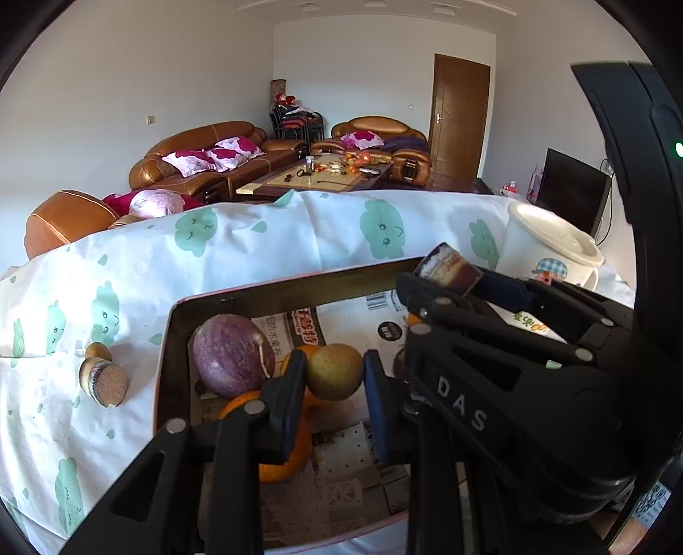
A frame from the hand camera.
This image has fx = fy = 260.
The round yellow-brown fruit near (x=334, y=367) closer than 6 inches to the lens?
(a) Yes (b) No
a
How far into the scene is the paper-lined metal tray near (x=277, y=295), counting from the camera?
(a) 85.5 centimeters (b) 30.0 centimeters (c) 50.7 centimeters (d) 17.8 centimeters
d
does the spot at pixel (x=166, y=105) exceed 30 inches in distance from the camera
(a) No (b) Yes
b
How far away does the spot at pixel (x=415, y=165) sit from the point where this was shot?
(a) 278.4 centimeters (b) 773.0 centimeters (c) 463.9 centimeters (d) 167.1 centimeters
a
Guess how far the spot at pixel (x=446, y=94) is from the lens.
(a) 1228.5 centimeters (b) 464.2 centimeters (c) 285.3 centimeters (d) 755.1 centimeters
c
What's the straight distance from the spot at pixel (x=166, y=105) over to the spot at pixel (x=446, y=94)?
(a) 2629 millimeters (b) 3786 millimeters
b
